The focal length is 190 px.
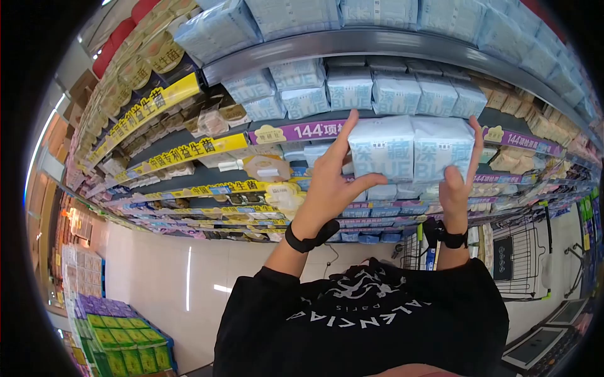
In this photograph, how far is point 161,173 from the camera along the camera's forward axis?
70.3 centimetres

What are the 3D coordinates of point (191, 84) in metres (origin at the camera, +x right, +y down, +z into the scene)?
(-0.229, -0.202, 0.234)

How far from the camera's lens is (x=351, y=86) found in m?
0.32

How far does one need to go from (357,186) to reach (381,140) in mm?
76

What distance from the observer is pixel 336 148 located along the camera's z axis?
0.25m

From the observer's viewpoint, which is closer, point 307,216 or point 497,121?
point 307,216

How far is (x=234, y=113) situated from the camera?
382 mm

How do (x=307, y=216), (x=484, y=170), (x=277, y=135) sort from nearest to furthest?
(x=307, y=216) → (x=277, y=135) → (x=484, y=170)

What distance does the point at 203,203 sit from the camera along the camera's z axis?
1010 mm

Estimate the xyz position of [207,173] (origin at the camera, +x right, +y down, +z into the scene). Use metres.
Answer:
(-0.525, -0.120, 0.766)

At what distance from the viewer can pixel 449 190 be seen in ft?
0.76

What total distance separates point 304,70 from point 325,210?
0.24m

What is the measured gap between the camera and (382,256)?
64.12 inches

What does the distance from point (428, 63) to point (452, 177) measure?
338 millimetres

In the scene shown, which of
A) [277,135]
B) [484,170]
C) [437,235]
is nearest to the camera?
[437,235]

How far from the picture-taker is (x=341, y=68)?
353mm

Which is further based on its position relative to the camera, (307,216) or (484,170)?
(484,170)

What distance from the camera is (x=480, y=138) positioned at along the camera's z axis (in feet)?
0.65

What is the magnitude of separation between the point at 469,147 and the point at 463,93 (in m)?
0.23

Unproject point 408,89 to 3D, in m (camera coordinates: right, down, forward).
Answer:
(0.162, -0.208, 0.295)

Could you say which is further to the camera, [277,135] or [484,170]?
[484,170]

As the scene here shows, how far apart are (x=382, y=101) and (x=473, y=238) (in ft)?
3.56

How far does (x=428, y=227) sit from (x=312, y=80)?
14.06 inches
